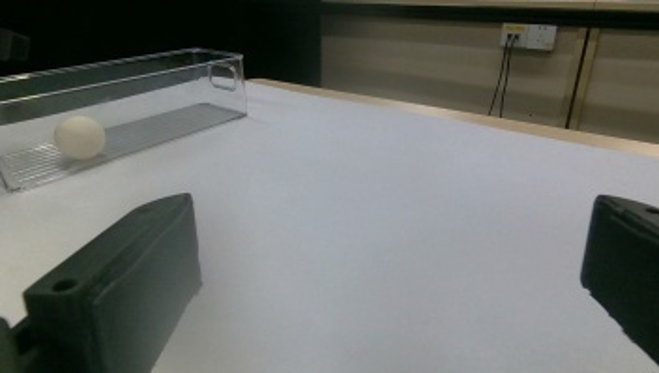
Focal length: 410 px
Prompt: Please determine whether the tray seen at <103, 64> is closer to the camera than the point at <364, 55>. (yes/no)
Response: yes

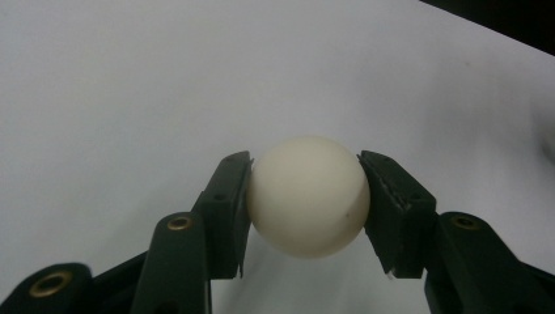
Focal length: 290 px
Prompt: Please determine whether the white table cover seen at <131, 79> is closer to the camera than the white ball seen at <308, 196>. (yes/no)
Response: no

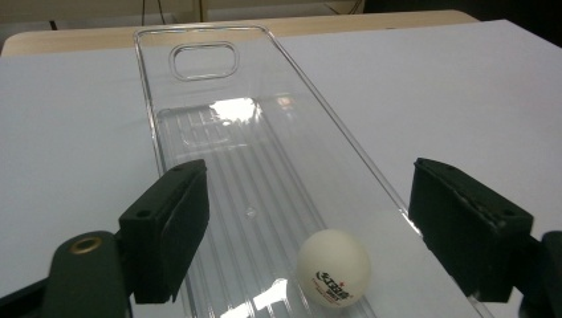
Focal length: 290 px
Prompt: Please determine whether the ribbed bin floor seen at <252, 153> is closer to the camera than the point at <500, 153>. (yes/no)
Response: yes

